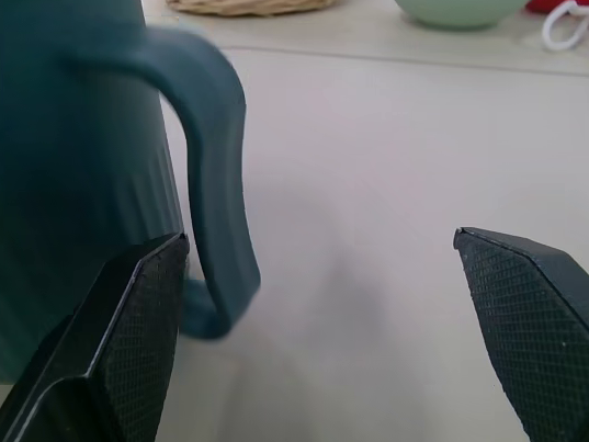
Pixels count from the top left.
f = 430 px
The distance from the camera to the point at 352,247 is 152 millimetres.
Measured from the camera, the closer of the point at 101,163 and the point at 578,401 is the point at 578,401.
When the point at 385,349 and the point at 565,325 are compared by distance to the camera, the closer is the point at 565,325.
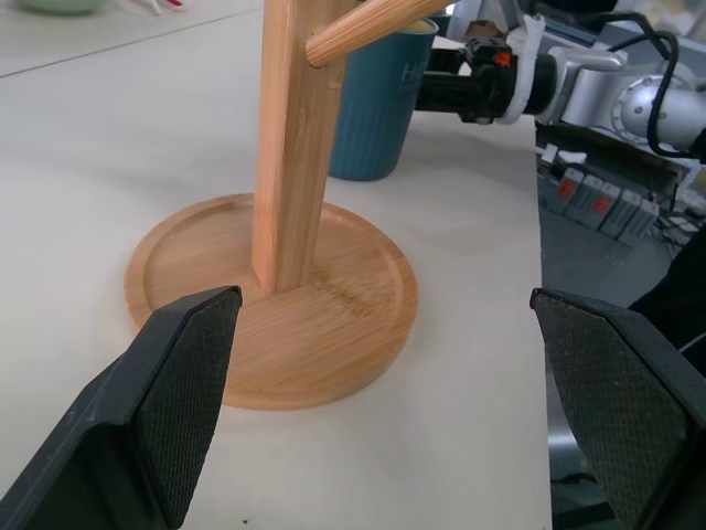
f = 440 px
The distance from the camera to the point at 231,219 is 227 millimetres.
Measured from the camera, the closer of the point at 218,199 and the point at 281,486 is the point at 281,486.
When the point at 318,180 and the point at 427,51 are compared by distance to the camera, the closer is the point at 318,180.
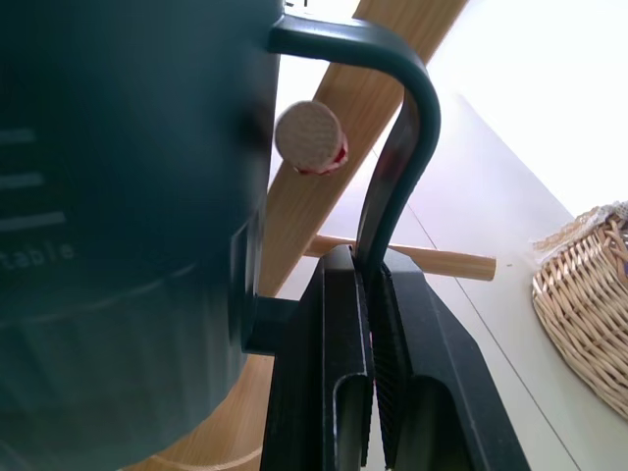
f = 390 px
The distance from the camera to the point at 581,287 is 312 millimetres.
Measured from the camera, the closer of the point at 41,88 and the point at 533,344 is the point at 41,88.
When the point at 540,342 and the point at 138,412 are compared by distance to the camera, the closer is the point at 138,412.
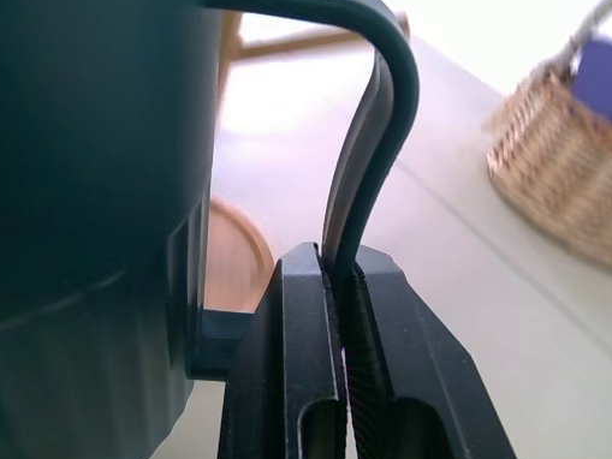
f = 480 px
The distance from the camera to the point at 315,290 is 74 millimetres.
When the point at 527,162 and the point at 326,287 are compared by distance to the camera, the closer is the point at 326,287.
